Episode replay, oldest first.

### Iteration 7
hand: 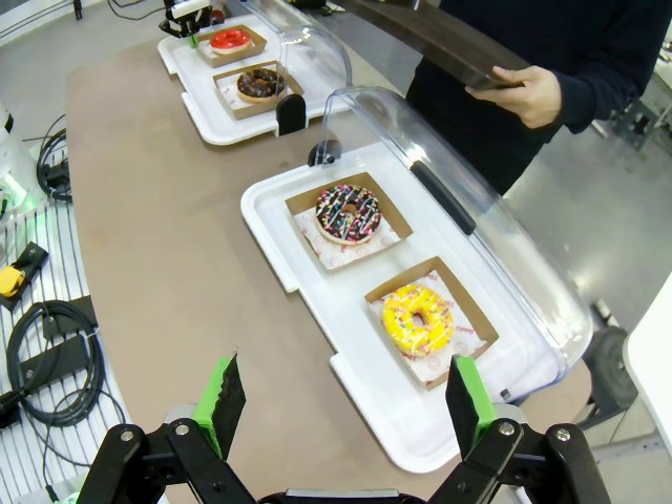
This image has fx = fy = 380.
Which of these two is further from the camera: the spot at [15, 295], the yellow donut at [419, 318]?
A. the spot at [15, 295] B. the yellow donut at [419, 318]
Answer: A. the spot at [15, 295]

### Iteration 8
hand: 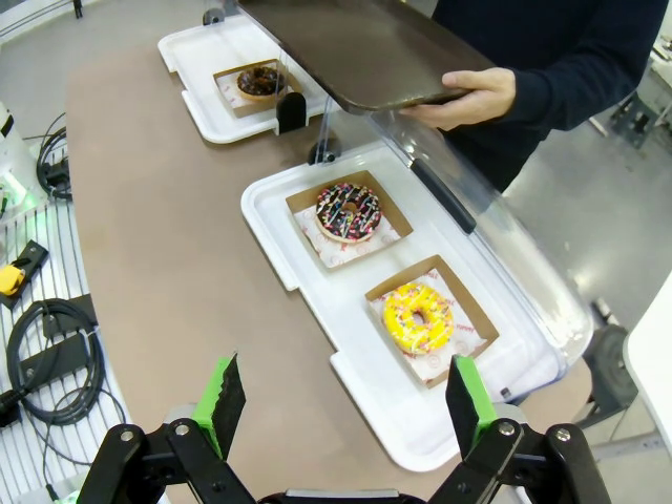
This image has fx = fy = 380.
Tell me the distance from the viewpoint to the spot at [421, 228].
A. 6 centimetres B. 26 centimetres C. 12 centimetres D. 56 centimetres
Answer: D. 56 centimetres
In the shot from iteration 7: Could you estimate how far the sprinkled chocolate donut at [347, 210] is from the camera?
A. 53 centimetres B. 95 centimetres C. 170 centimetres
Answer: A. 53 centimetres

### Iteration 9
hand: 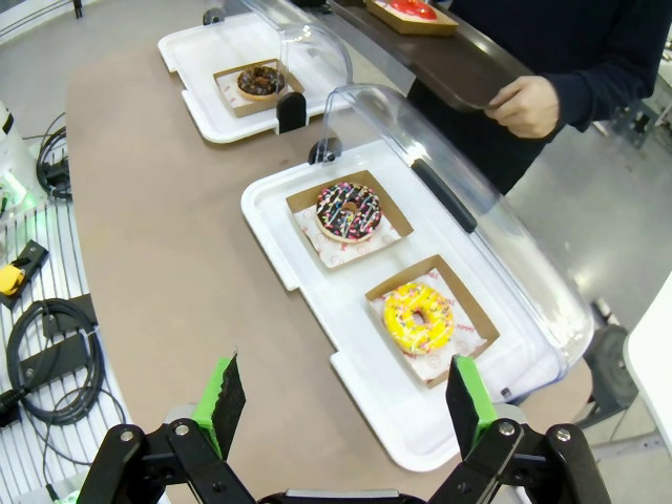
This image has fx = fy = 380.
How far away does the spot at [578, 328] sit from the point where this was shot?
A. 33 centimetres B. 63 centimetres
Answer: A. 33 centimetres
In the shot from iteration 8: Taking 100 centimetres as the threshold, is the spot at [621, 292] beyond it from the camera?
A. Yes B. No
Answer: A. Yes

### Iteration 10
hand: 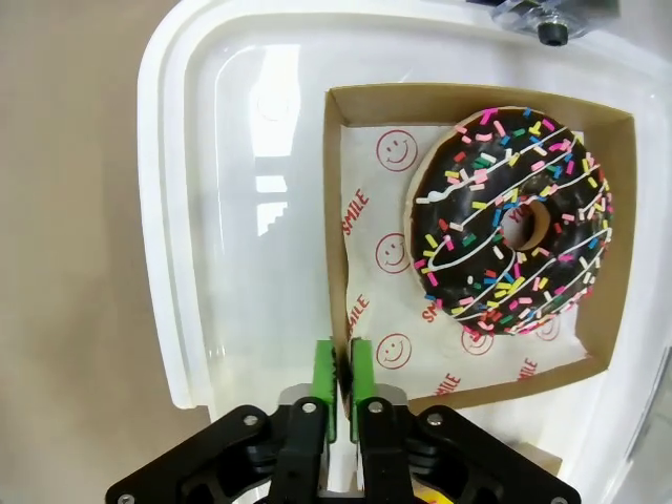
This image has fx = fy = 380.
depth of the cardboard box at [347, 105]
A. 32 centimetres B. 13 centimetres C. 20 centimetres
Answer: B. 13 centimetres
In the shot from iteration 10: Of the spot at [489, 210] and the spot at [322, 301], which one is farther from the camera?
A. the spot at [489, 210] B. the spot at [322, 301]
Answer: B. the spot at [322, 301]

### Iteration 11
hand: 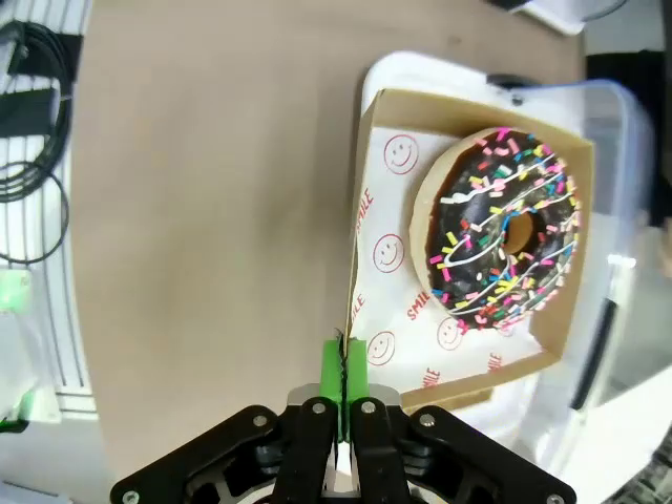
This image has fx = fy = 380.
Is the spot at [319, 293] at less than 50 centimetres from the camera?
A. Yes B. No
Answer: A. Yes
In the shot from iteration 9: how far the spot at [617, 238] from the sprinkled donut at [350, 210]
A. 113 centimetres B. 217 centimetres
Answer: B. 217 centimetres

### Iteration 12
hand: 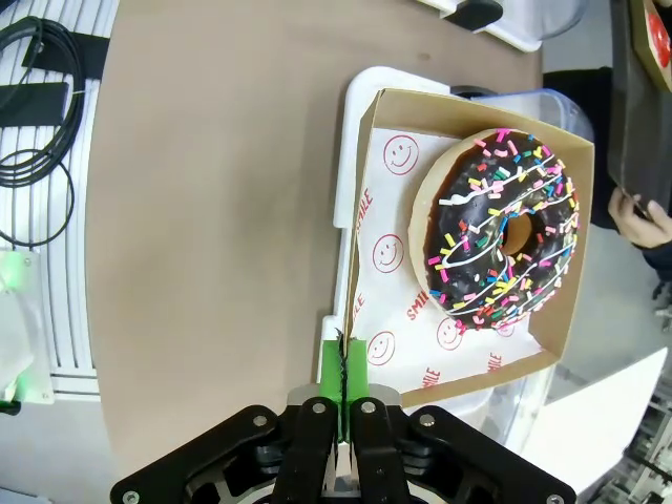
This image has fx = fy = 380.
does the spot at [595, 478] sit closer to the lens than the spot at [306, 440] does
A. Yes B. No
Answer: B. No
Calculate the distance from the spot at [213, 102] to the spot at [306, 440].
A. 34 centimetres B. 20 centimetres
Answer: A. 34 centimetres
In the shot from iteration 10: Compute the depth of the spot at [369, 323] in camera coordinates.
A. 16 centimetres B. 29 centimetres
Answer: A. 16 centimetres
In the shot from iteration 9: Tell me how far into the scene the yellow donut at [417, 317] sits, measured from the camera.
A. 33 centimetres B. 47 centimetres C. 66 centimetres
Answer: B. 47 centimetres
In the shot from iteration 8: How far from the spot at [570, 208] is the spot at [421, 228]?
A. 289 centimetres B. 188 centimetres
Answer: B. 188 centimetres
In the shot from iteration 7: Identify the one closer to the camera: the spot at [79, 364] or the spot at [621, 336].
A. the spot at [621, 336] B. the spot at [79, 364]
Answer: B. the spot at [79, 364]
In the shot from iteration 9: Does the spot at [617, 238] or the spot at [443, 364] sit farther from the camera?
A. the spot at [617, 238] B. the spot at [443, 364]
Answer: A. the spot at [617, 238]
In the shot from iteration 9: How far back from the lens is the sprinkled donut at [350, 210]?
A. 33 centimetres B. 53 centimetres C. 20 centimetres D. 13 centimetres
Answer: B. 53 centimetres
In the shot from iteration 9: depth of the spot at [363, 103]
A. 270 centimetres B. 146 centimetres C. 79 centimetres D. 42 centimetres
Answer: D. 42 centimetres
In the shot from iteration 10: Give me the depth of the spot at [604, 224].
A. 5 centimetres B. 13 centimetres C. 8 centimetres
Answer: B. 13 centimetres
